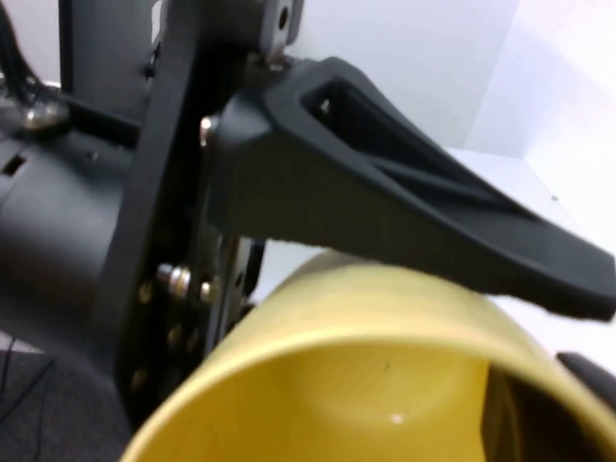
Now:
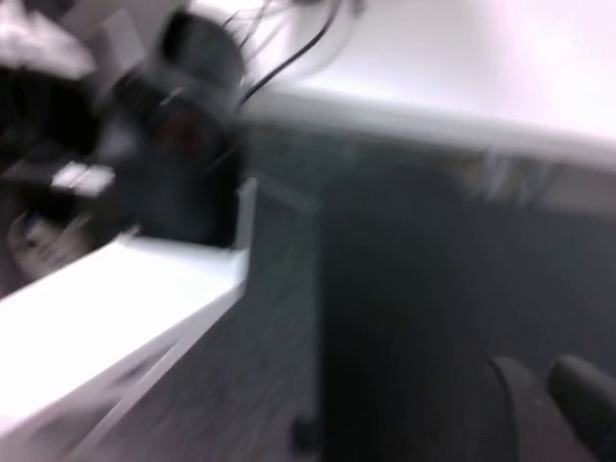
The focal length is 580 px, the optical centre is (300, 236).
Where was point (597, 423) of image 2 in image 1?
on the gripper
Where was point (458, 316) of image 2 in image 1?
out of view
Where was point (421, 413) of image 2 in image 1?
out of view
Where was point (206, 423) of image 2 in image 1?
out of view
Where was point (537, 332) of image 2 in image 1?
out of view
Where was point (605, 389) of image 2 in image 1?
on the gripper
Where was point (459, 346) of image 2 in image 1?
out of view
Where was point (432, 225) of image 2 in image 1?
out of view
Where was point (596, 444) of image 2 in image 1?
on the gripper
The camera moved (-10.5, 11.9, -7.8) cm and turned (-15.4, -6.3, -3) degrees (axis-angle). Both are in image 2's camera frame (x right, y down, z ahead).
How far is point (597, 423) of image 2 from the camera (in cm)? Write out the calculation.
Match in image 1: it moves with the camera, so can't triangulate
Depth ≈ 9.5 cm
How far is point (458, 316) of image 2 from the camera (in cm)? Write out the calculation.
Match in image 1: out of view, so can't triangulate
Depth ≈ 51.2 cm
